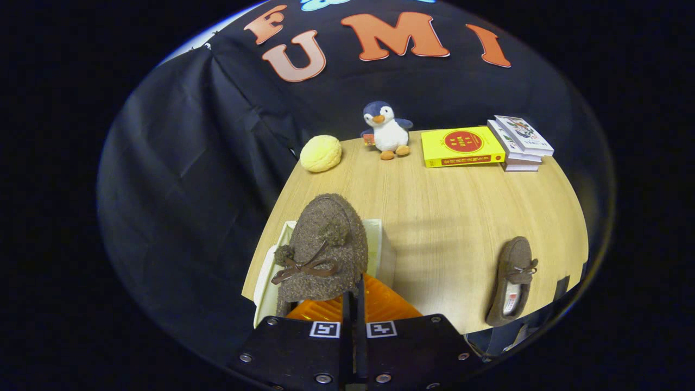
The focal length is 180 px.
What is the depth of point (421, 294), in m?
0.313
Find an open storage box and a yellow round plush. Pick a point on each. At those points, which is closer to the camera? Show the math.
Open storage box: at (374, 239), depth ≈ 25.2 cm
Yellow round plush: at (320, 154), depth ≈ 60.5 cm
Depths: 25.2 < 60.5
Answer: open storage box
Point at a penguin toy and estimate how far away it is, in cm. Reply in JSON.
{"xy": [386, 130], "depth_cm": 54.8}
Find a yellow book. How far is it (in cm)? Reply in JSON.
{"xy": [461, 147], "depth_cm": 46.1}
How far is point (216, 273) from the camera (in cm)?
60.4
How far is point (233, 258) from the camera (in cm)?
73.2
